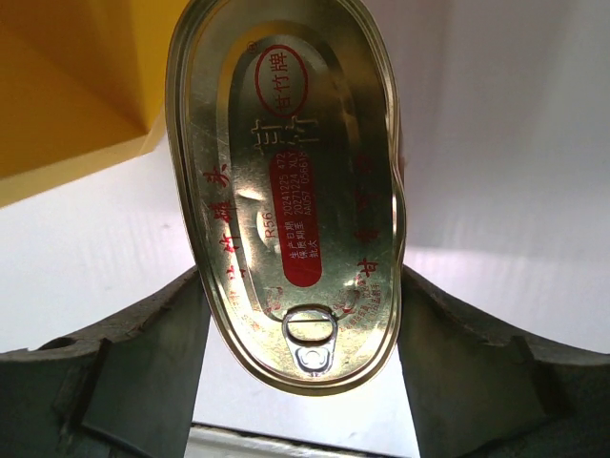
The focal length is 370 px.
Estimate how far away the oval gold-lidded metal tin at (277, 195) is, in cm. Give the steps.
Actual size ≈ 6.3 cm
Edge pixels: (182, 202), (401, 188)
Size in the image = √((401 − 182)² + (202 − 188)²) = 219 px
Distance = focal length × actual size / size in the image = 370 × 6.3 / 219 = 10.6 cm
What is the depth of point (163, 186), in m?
0.180
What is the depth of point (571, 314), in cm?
16.4
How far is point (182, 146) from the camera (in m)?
0.104
